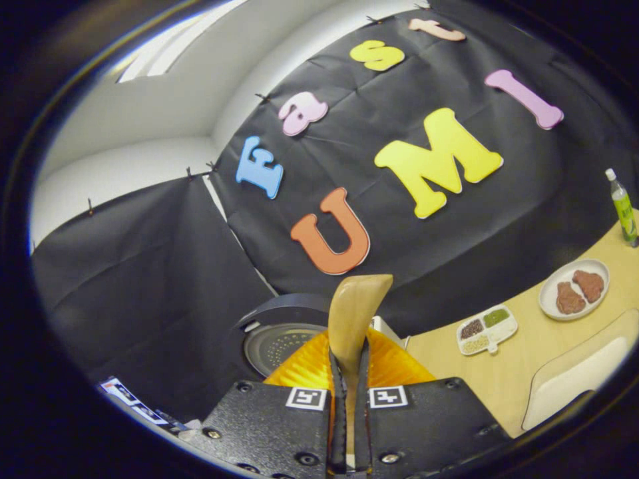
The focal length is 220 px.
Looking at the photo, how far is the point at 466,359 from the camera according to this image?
13.65 inches

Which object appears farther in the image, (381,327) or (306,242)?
(306,242)

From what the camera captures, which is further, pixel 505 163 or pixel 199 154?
pixel 199 154

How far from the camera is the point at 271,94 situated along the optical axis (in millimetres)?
812

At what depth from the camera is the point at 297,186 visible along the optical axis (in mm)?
838

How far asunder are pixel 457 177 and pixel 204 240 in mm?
1050

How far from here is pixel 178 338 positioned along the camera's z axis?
618 millimetres

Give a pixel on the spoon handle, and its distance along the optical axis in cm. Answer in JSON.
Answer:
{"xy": [354, 313], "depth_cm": 9.7}

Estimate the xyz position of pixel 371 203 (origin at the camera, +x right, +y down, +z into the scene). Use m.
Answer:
(0.172, -0.138, 0.691)

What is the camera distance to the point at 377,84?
1.879ft

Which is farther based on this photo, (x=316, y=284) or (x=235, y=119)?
(x=235, y=119)

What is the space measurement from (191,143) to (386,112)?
6.772 feet

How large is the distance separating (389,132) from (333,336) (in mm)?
726

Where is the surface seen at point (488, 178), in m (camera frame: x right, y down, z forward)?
(0.493, -0.213, 0.465)

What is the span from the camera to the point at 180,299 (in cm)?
71.4

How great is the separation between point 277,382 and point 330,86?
0.981 metres

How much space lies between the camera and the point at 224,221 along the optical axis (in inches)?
39.77

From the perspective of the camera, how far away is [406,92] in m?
0.532
